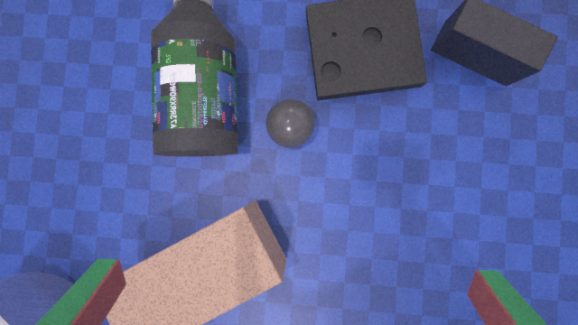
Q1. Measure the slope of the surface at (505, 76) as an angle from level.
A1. 90 deg

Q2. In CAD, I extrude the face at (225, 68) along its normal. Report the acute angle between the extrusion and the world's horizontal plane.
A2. 28 deg

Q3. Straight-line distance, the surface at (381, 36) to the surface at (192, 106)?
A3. 16.6 centimetres

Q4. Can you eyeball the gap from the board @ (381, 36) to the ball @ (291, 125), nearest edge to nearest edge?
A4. 1.3 centimetres

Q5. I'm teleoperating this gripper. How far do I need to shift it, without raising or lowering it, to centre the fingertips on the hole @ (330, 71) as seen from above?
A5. 12.2 centimetres

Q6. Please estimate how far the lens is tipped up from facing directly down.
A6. 3 deg

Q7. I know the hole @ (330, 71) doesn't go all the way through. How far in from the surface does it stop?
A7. 0.6 centimetres

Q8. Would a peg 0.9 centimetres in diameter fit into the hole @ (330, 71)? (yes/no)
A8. yes

